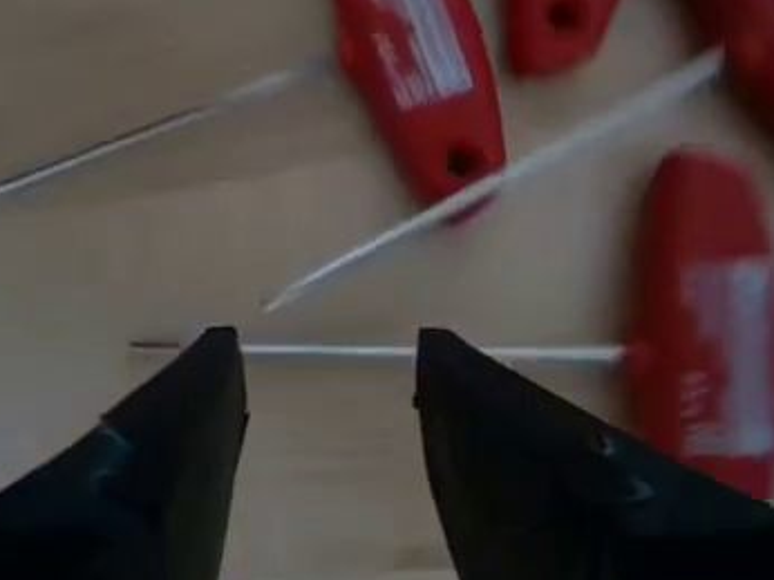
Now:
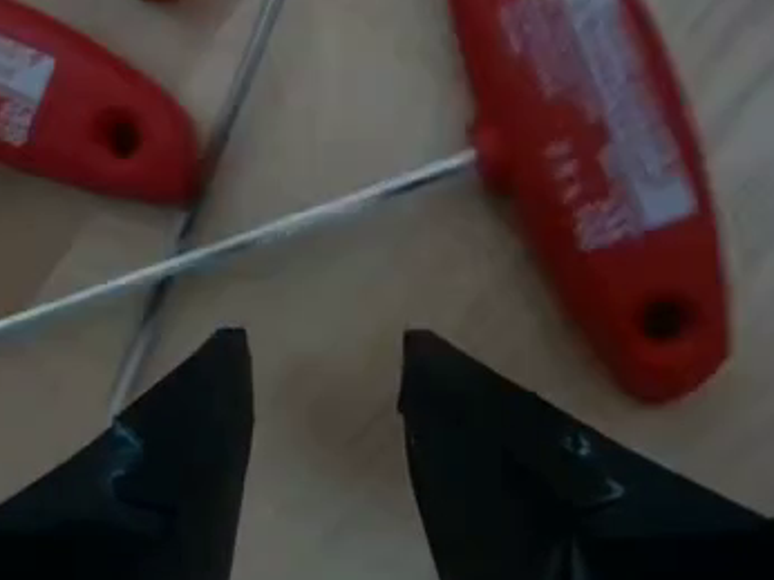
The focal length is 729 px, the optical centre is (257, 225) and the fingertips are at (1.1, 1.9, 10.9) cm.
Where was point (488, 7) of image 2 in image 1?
[676, 260]
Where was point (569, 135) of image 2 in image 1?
[704, 371]
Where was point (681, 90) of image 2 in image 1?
out of view
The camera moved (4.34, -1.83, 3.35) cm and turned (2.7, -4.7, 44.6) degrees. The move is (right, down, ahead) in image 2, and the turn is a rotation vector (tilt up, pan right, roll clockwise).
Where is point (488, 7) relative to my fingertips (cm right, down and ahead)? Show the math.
Match in image 1: (676, 260)
Lens distortion: small
Without the rotation = (676, 260) rotated by (-2.7, 4.7, -44.6) degrees = (661, -47)
Disparity in x = 661 − 488 = 173 px
Pixels from centre = 661 − 257 = 404 px
Depth = (focal length × move right − pixels from centre × move ahead) / disparity = (729 × 4.34 − 404 × 3.35) / 173 = (3163.86 − 1353.4) / 173 = 1810.46 / 173 = 10.5 cm
Right of the camera = (x − centre x) × depth / focal length = (488 − 257) × 10.5 / 729 = 3.3 cm
Down from the camera = (y − centre y) × depth / focal length = (7 − 225) × 10.5 / 729 = -3.1 cm
Offset = (right, down, depth) − fingertips = (3.3, -3.1, 10.5) − (1.1, 1.9, 10.9) = (2.2, -5.0, -0.4) cm
Between the fingers? no
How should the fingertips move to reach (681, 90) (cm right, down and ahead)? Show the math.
Match in image 1: out of view, so can't triangulate
Estimated depth ≈ 9.4 cm
Right of the camera = (x − centre x) × depth / focal length = (681 − 257) × 9.4 / 729 = 5.5 cm
Down from the camera = (y − centre y) × depth / focal length = (90 − 225) × 9.4 / 729 = -1.7 cm
Offset = (right, down, depth) − fingertips = (5.5, -1.7, 9.4) − (1.1, 1.9, 10.9) = (4.4, -3.6, -1.5) cm
Between the fingers? no
